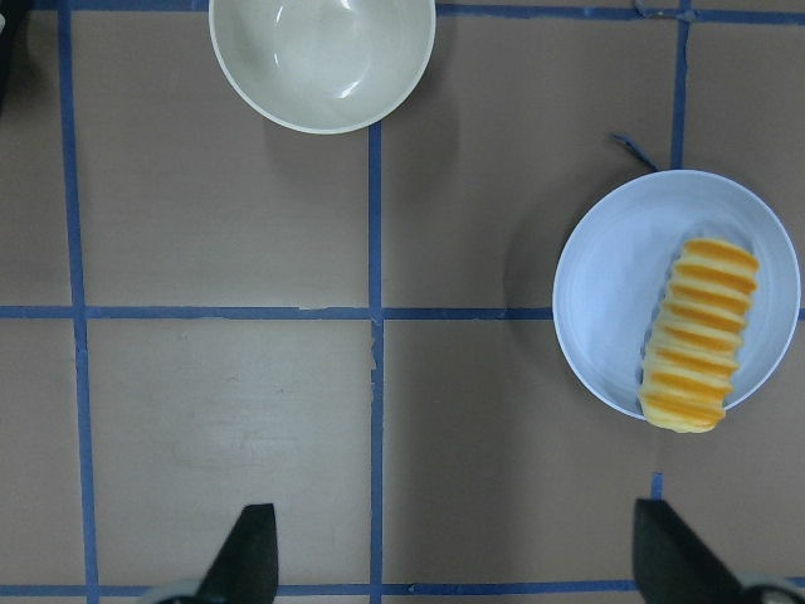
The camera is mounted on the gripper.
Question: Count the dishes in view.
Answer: Two

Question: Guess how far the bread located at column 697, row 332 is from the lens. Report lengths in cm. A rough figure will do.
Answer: 44cm

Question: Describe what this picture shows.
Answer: Seen from above, a ridged yellow, bread-like item rests on a round white dish at the right, with an empty white bowl at the top and dark gripper fingers at the bottom, over a grey-brown surface marked with blue lines.

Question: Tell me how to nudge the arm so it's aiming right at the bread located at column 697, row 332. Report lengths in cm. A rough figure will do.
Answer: Right by 20cm and up by 0cm

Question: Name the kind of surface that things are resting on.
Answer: A grey-brown surface with a blue line grid

